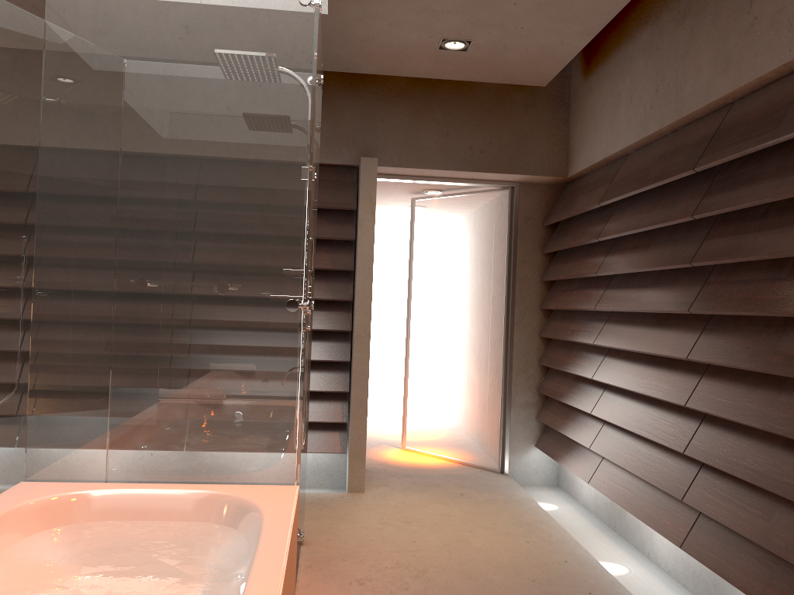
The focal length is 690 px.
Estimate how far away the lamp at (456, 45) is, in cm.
360.3
